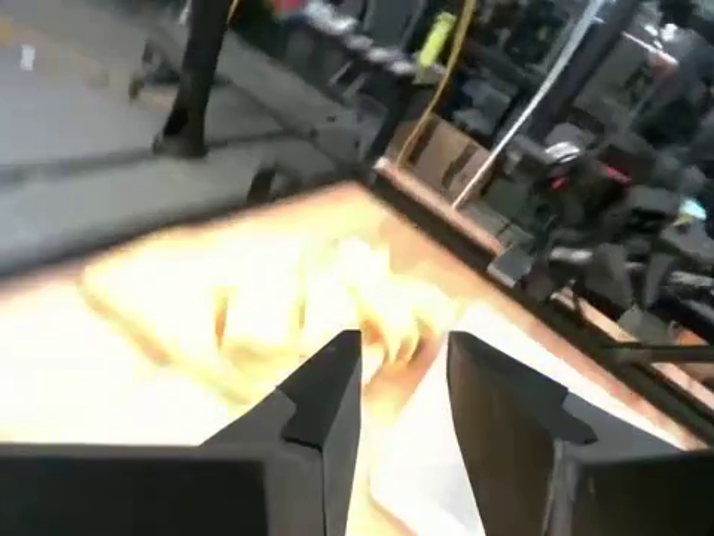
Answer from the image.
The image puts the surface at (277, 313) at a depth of 19.4 inches.
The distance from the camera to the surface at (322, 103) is 150.1 inches.
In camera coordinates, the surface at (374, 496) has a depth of 15.0 inches.
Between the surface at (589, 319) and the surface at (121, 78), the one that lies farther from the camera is the surface at (121, 78).
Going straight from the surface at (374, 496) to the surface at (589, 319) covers 22.6 inches.
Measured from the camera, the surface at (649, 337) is 34.5 inches away.
